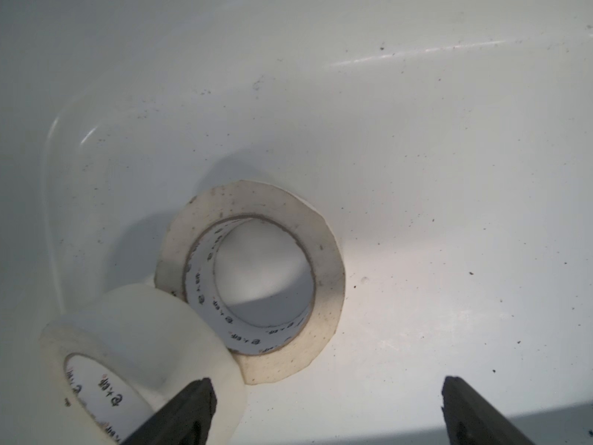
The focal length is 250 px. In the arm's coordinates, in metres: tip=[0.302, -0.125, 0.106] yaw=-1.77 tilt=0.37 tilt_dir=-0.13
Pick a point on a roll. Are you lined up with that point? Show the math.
Roll: pixel (272, 351)
Spot straight below the gripper: (333, 316)
Offset right in the image ≈ -0.037 m
Offset up in the image ≈ -0.023 m
Image right, in the arm's axes = (cos(yaw), sin(yaw)) = (cos(-1.77), sin(-1.77)) = (-0.198, -0.980)
Image up, in the arm's axes = (-sin(yaw), cos(yaw)) = (0.980, -0.198)
Move = offset right * image right + offset up * image up = -0.037 * (-0.198, -0.980) + (-0.023) * (0.980, -0.198) = (-0.015, 0.041) m
New position = tip + move = (0.302, -0.125) + (-0.015, 0.041) = (0.287, -0.084) m
Length of the move = sqrt((-0.015)^2 + 0.041^2) = 0.044 m
Lined up (within 0.02 m)? 0.044 >= 0.02, so no
